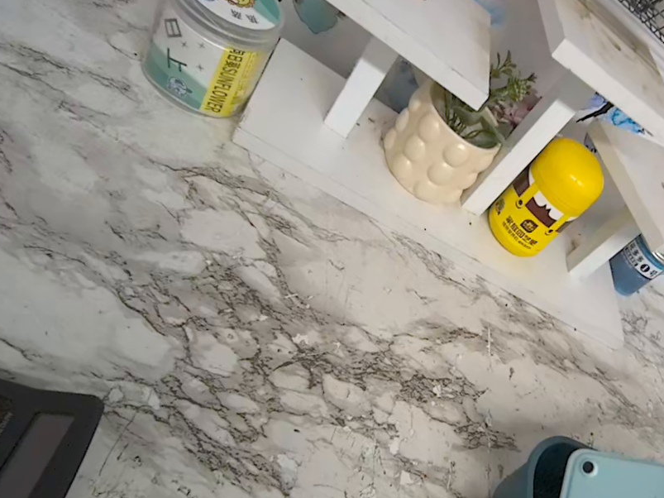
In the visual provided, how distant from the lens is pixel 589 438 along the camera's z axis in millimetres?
497

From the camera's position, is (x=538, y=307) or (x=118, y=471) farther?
(x=538, y=307)

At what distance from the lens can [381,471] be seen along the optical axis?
394 millimetres

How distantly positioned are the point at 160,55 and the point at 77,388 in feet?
0.803

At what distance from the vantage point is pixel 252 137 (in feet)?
1.641

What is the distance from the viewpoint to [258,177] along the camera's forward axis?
494mm

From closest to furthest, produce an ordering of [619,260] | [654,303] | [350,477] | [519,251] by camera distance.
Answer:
[350,477]
[519,251]
[619,260]
[654,303]

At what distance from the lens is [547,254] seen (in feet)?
2.001

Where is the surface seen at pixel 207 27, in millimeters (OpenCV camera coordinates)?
(-82, -150, 449)

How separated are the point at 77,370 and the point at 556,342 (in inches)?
16.50

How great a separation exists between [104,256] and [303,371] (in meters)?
0.141

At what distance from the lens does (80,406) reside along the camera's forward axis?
0.313 metres

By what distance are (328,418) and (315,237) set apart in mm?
149

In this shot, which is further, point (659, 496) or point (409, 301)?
point (409, 301)

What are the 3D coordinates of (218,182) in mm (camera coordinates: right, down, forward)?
(-80, -48, 476)

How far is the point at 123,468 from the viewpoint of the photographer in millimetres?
339

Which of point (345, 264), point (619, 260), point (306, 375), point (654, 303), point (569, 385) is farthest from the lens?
point (654, 303)

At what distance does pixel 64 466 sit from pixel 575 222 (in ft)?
1.941

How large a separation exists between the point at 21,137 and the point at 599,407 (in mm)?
524

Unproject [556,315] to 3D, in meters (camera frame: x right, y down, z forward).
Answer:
(0.248, 0.069, 0.575)

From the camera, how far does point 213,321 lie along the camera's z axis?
0.408 meters

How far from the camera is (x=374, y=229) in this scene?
0.524 metres

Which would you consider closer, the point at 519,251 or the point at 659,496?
the point at 659,496
